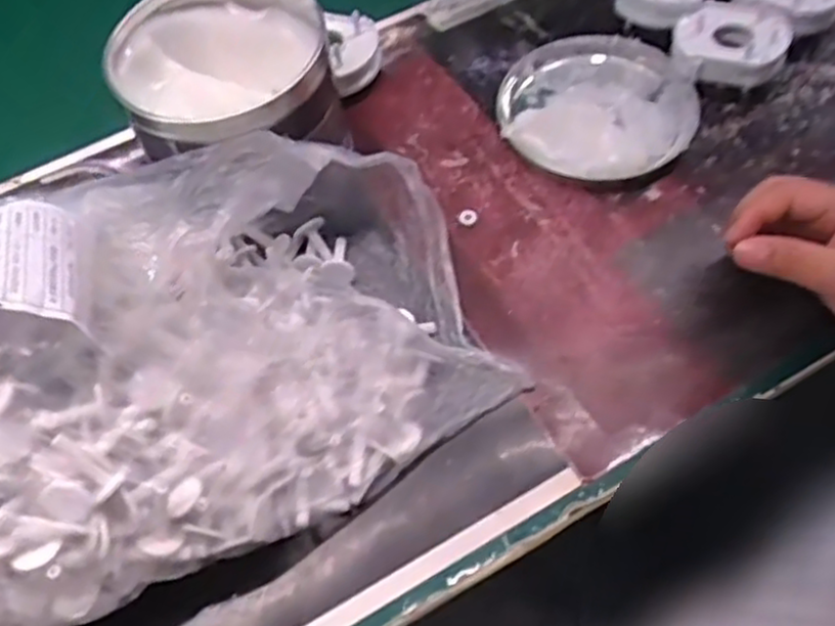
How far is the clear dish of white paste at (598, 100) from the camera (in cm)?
51.3
